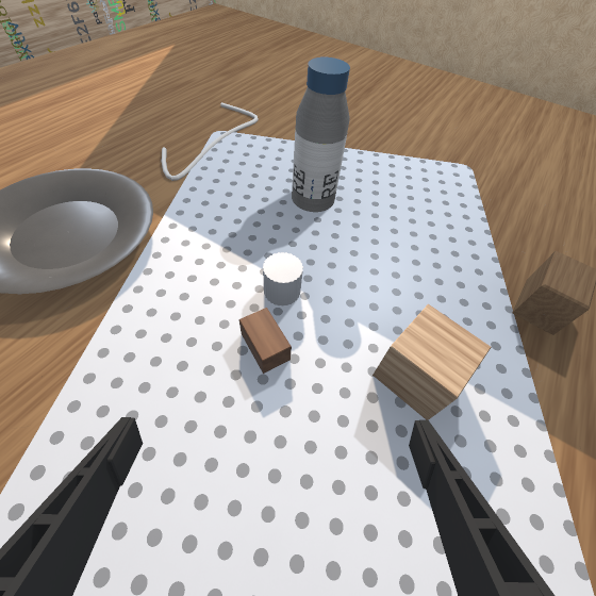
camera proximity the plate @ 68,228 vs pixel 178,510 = pixel 178,510
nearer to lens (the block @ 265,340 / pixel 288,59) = block @ 265,340
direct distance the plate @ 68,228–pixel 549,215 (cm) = 45.4
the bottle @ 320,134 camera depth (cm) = 25.4
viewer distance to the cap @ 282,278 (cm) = 23.0
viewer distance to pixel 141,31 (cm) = 56.4
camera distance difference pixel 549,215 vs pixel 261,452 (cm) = 14.9
